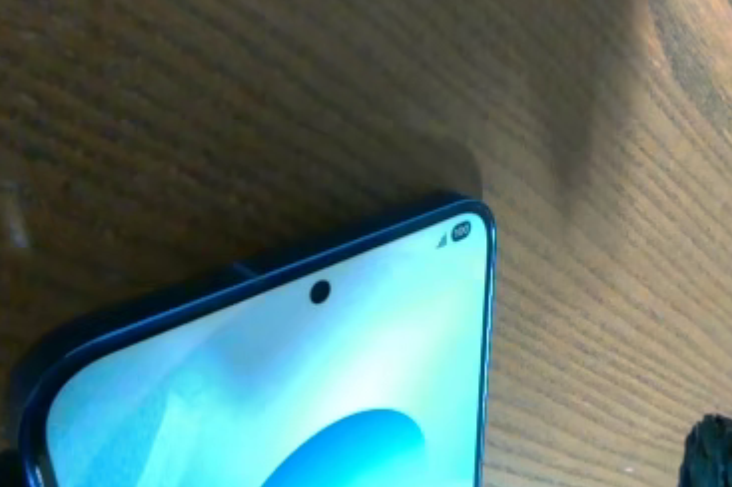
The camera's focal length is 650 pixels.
the phone at column 248, row 412 side-to-side offset relative to the gripper: Left by 2.0cm
vertical error from the tool axis to the phone at column 248, row 412, wrist view: Up by 0.8cm
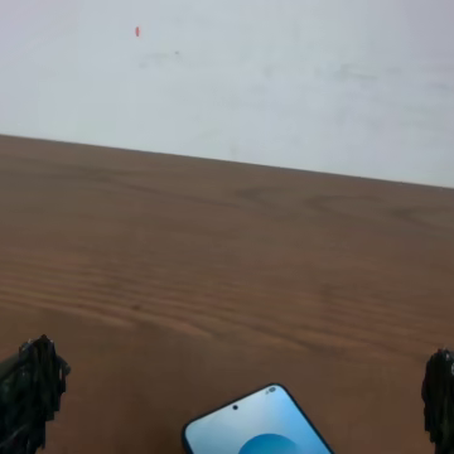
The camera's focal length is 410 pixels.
the phone at column 260, row 424 side-to-side offset relative to the gripper: Right by 1.1cm
vertical error from the tool axis to the phone at column 260, row 424, wrist view: Down by 14.7cm
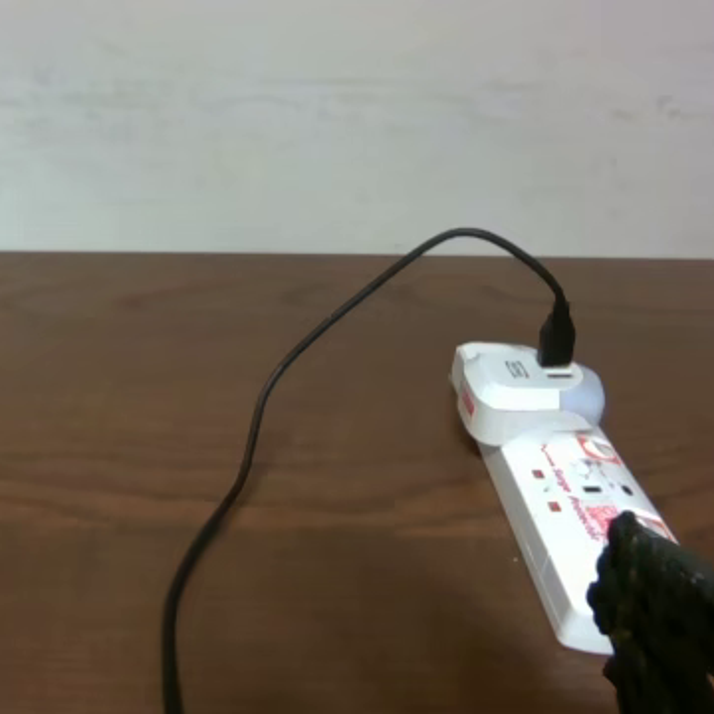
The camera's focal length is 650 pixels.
the white adapter at column 530, row 407 side-to-side offset relative to the gripper: Right by 12.9cm
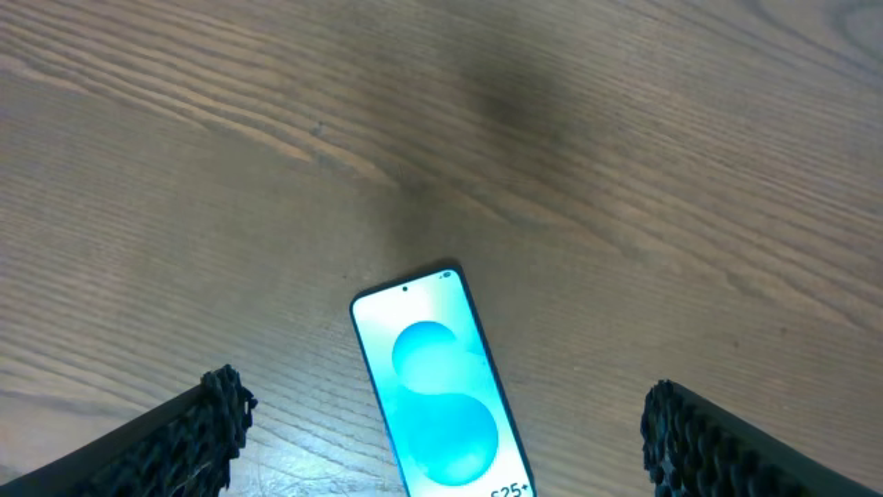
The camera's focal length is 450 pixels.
the phone at column 458, row 450 side-to-side offset relative to the gripper: Right by 0.9cm
